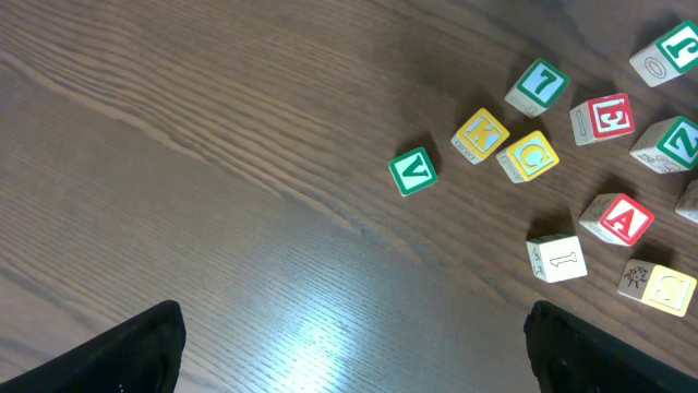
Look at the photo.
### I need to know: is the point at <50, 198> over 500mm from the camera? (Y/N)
N

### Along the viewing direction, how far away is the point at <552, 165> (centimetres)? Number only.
26.8

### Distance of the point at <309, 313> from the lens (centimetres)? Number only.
31.7

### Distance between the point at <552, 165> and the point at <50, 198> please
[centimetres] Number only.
46.3

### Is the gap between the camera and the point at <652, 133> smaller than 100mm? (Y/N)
N

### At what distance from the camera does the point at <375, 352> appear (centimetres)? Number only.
30.9

